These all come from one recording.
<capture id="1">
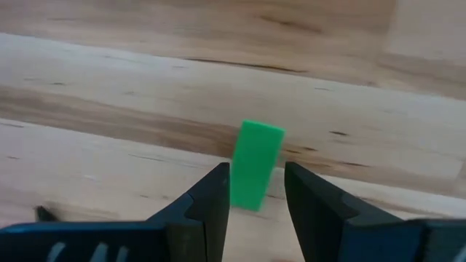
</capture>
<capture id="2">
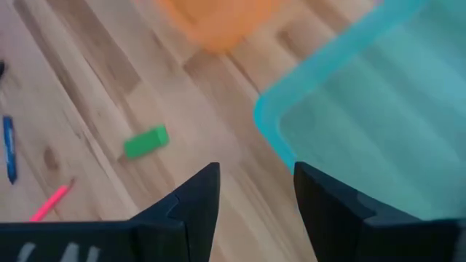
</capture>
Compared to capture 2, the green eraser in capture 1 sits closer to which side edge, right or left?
right
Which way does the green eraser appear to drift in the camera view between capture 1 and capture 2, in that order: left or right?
left
